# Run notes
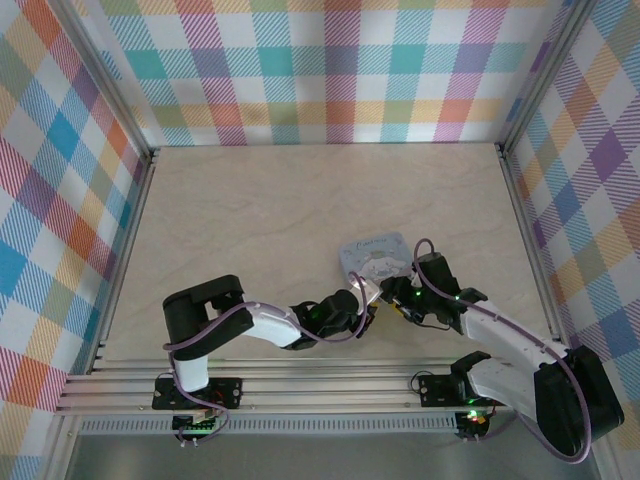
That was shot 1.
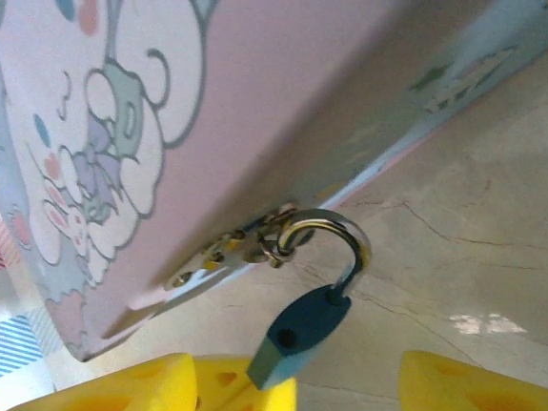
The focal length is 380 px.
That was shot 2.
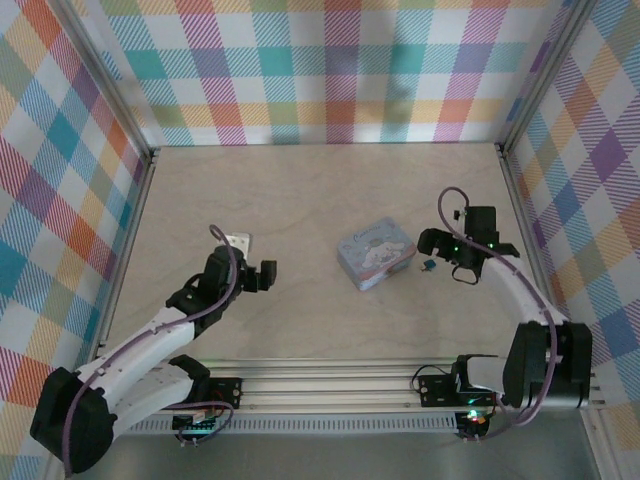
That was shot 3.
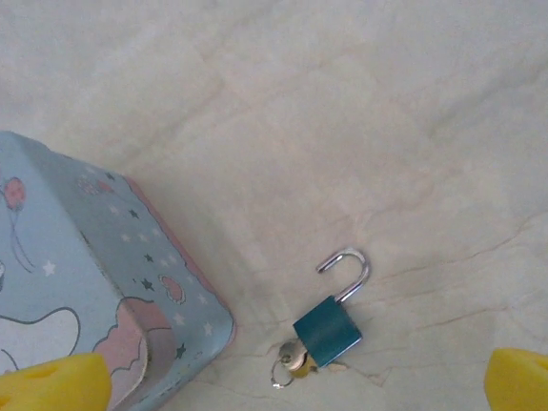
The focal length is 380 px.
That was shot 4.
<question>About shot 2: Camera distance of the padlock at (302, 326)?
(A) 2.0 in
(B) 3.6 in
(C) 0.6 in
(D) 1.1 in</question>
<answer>B</answer>
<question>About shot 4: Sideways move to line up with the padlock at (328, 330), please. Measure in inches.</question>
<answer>Right by 0.6 in.</answer>
